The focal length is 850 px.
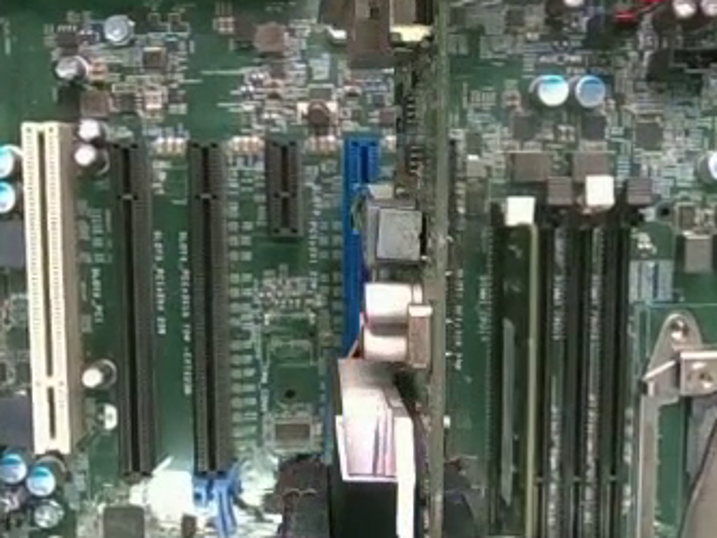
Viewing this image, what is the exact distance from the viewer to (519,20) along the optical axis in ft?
0.738

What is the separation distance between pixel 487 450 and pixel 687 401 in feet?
0.189

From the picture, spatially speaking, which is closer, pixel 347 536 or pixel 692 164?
pixel 347 536

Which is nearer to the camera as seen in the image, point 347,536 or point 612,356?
point 347,536

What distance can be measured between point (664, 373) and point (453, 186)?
0.079 meters

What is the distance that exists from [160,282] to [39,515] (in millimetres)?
72

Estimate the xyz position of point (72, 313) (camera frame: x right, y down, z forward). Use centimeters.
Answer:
(-7.6, 1.2, 22.1)

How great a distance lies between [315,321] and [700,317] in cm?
10.6

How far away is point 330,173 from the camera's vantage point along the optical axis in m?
0.227

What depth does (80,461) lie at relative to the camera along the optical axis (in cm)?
23.1

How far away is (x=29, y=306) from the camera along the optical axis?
0.738ft

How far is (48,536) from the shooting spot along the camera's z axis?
0.767 feet

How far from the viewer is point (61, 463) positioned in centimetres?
23.0

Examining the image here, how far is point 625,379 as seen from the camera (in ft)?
0.773

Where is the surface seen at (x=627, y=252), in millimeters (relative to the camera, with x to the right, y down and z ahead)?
(72, -4, 230)

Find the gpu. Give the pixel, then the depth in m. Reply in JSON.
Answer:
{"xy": [373, 513], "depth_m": 0.120}

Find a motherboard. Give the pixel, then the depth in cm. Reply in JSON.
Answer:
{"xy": [259, 102], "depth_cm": 22.4}

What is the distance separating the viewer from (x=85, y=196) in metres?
0.222
